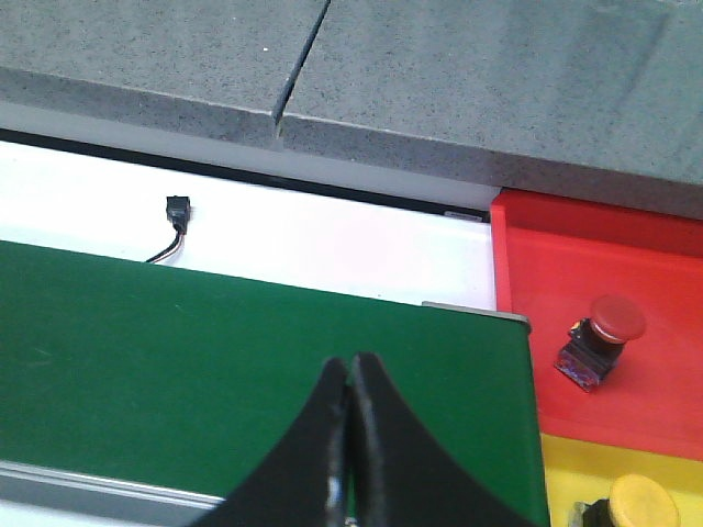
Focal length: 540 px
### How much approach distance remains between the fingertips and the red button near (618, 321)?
Approx. 24.6 cm.

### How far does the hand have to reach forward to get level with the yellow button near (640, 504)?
Roughly 13.5 cm.

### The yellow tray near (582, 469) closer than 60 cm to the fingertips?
Yes

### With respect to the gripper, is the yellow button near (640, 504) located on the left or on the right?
I'm going with right.

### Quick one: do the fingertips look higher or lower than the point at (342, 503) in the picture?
The fingertips are higher in the picture.

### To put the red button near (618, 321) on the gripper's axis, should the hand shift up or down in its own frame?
Shift down.

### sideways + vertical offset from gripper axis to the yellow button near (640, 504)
It's 15.7 cm right and 16.5 cm down.

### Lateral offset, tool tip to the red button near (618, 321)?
Just about 18.6 cm right.

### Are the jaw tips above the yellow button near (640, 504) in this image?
Yes.

